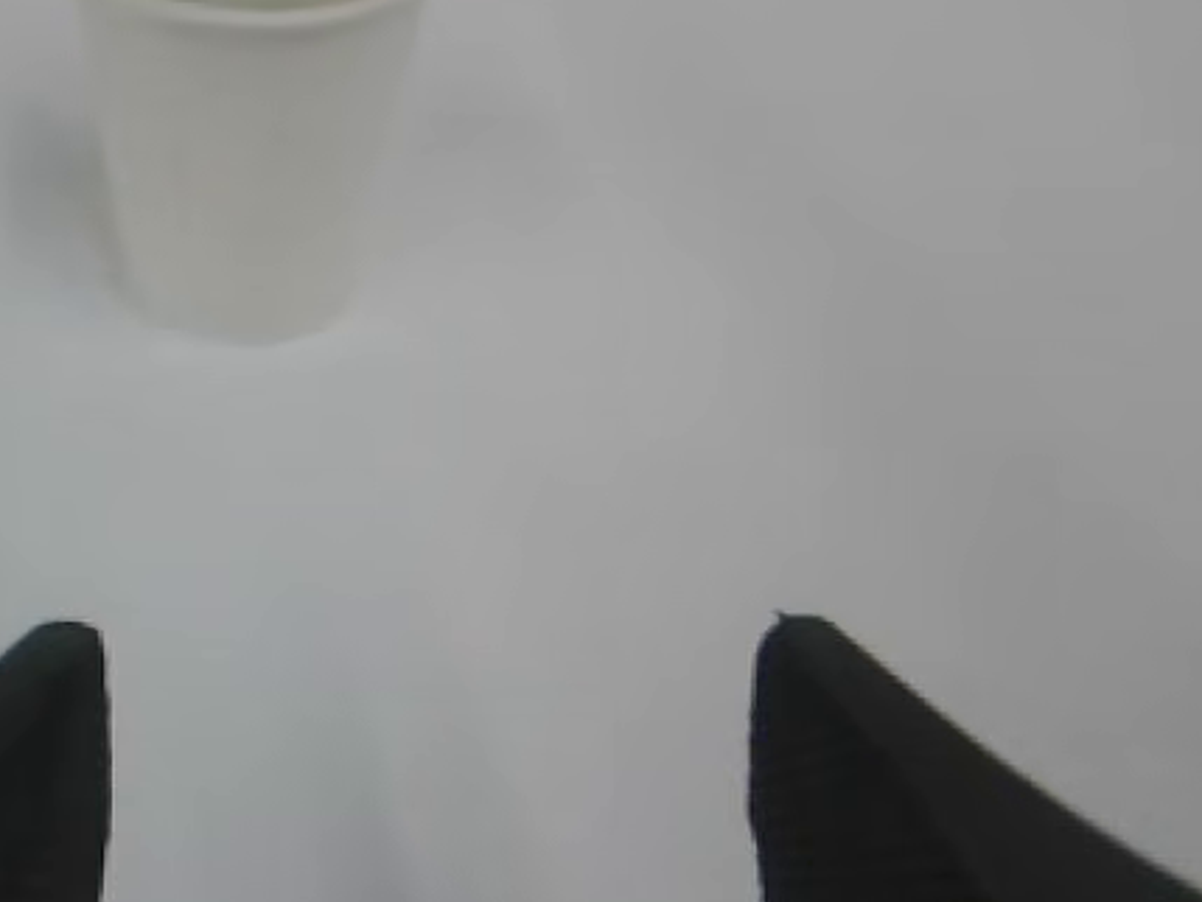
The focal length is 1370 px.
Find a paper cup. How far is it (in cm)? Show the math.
Pixel: (250, 71)
Edge pixels: (92, 99), (416, 31)
Span in pixels = sqrt((416 - 92)^2 + (99 - 31)^2) = 331 px
True span ≈ 6.2 cm
Depth = focal length * true span / span in pixels = 1370 * 6.2 / 331 = 25.7 cm
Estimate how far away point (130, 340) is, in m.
0.29
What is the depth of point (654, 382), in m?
0.30
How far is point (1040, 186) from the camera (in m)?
0.37
